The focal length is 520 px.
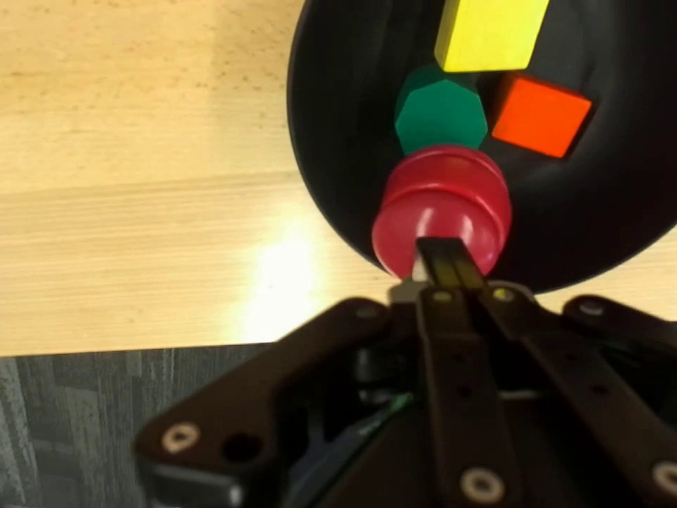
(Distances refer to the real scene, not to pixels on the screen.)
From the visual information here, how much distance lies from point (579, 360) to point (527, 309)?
0.028 m

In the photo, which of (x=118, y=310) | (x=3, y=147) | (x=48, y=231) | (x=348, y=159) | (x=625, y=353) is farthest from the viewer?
(x=118, y=310)

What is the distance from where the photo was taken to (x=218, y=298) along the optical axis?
335 mm

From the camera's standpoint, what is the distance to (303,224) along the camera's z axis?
299mm

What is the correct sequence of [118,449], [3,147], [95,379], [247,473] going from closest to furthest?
1. [247,473]
2. [3,147]
3. [95,379]
4. [118,449]

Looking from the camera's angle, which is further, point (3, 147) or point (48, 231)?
point (48, 231)

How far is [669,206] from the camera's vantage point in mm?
212

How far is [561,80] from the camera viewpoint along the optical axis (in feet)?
0.785

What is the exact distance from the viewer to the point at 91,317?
0.351 m

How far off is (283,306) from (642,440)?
0.904ft

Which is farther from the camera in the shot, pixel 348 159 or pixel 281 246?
pixel 281 246

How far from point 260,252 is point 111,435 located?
6.034ft

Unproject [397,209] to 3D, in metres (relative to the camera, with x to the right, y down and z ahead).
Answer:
(0.020, -0.015, 0.176)

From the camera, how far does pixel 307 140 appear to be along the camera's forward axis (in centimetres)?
20.6

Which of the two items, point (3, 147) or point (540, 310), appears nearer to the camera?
point (540, 310)

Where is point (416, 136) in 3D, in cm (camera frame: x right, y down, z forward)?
(3.4, -5.1, 22.2)

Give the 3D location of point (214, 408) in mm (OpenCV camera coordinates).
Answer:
(-21, 26, 89)

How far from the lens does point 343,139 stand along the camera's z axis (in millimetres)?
231

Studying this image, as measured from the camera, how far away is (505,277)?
23.8cm

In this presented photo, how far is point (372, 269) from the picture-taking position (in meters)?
0.313

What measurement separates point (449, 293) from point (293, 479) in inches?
2.37

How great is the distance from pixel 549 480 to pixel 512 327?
0.040m

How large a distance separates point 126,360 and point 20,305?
1406 millimetres
